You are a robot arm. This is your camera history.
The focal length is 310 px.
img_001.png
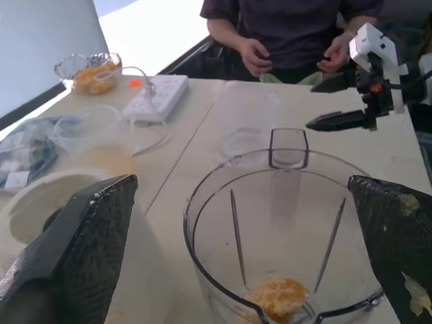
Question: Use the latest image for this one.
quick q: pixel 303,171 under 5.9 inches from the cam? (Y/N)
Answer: N.

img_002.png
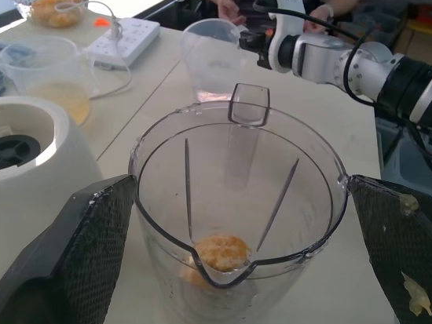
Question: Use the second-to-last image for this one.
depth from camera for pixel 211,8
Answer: 41 inches.

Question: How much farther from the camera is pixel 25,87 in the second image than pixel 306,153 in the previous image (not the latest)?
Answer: 6 inches.

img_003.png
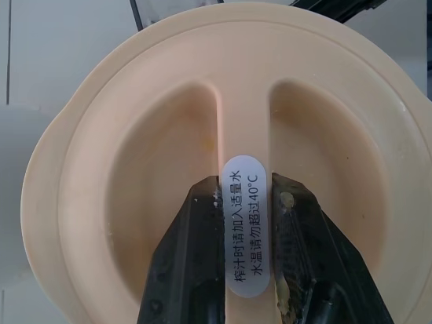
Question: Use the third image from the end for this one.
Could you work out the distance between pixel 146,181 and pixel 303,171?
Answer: 12 inches.

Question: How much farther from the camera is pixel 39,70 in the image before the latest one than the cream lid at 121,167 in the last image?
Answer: 11 inches.

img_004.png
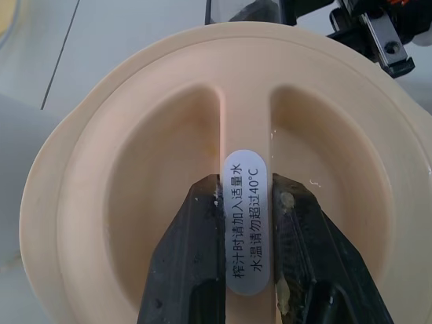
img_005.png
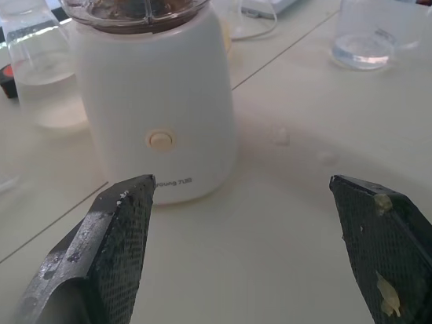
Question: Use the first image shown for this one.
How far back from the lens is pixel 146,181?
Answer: 19 inches.

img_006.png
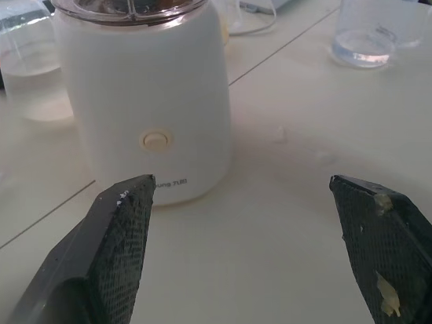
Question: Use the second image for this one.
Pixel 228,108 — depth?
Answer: 9 inches.

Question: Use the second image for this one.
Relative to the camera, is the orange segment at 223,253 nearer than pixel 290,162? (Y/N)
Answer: N.

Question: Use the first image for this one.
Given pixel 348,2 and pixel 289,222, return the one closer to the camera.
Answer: Pixel 289,222.

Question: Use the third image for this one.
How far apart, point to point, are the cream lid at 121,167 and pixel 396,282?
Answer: 4 inches.

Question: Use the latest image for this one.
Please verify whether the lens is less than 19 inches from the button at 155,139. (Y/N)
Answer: Y.

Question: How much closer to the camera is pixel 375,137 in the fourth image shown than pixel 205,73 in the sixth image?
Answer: 4 inches.

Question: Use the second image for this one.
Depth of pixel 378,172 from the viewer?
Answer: 18 inches.

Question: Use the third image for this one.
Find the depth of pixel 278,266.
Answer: 3 inches.

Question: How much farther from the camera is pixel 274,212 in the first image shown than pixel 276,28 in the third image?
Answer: 6 inches.

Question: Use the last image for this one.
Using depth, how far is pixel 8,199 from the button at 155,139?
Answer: 7 inches.

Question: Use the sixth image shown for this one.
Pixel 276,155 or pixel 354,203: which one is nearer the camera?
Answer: Pixel 354,203.

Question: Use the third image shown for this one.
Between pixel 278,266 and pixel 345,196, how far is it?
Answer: 2 inches.

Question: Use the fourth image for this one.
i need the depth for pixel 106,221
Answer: 4 inches.

